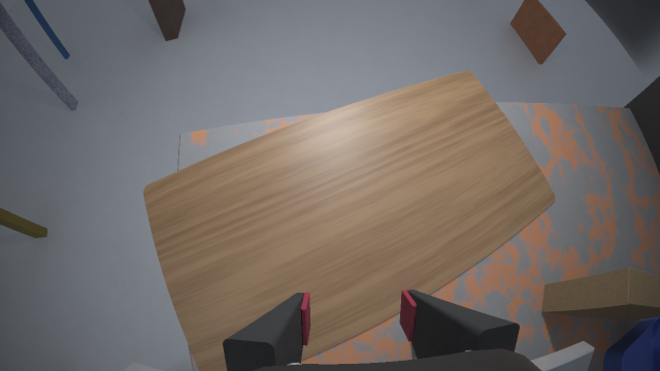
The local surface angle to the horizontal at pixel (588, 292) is 90°.
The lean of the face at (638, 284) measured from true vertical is 90°.
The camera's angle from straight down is 22°.
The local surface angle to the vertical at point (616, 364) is 2°.
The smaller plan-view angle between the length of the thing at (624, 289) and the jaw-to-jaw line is 16°.
